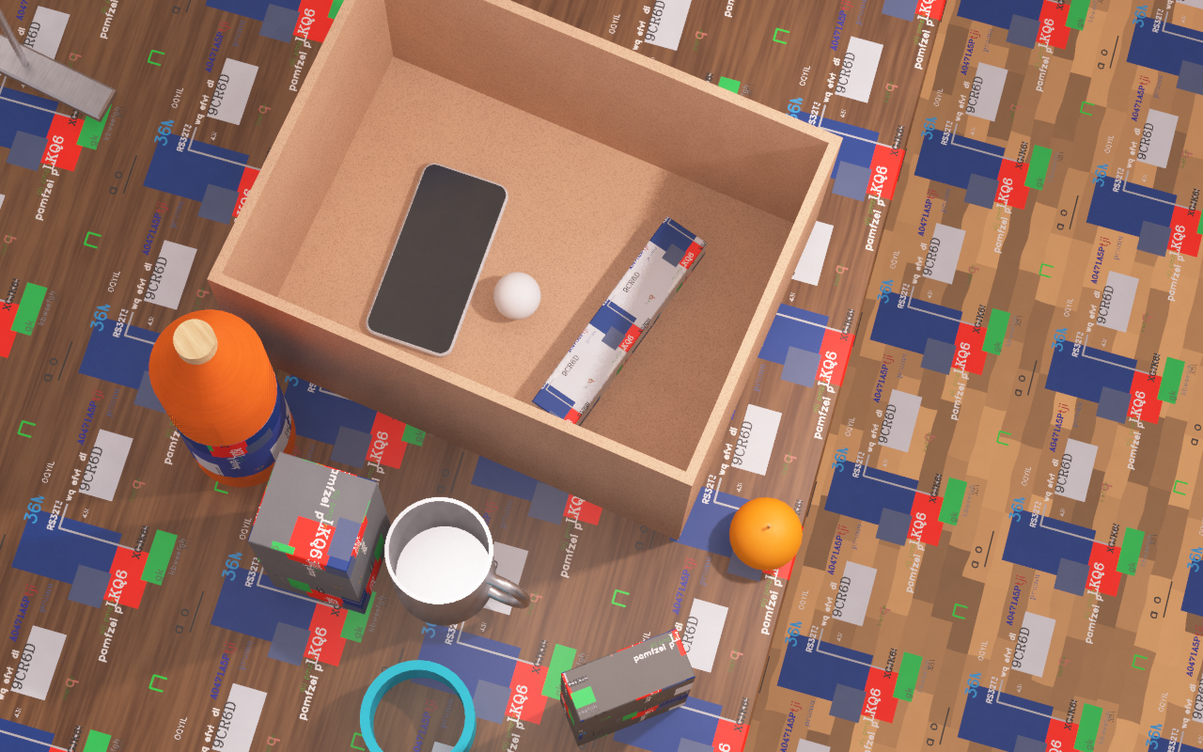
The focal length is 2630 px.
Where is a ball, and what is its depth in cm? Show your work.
Location: (517, 295)
Opposite edges: (517, 272), (517, 319)
Size in pixels = 319 − 272 = 47 px
Actual size ≈ 3.9 cm
Distance from the camera = focal length × actual size ÷ size in pixels = 2630 × 3.9 ÷ 47 = 218.2 cm
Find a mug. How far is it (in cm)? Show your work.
Location: (445, 563)
Opposite edges: (409, 507), (474, 614)
Size in pixels = √((474 − 409)² + (614 − 507)²) = 125 px
Actual size ≈ 10.3 cm
Distance from the camera = focal length × actual size ÷ size in pixels = 2630 × 10.3 ÷ 125 = 216.7 cm
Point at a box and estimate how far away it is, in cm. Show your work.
Location: (621, 323)
Opposite edges: (599, 309), (641, 340)
Size in pixels = √((641 − 599)² + (340 − 309)²) = 52 px
Actual size ≈ 4.3 cm
Distance from the camera = focal length × actual size ÷ size in pixels = 2630 × 4.3 ÷ 52 = 217.5 cm
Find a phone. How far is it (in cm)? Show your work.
Location: (437, 259)
Opposite edges: (394, 244), (479, 275)
Size in pixels = √((479 − 394)² + (275 − 244)²) = 90 px
Actual size ≈ 7.7 cm
Distance from the camera = focal length × actual size ÷ size in pixels = 2630 × 7.7 ÷ 90 = 225.0 cm
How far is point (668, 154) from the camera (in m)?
2.215
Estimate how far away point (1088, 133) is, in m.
3.041
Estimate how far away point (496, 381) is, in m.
2.206
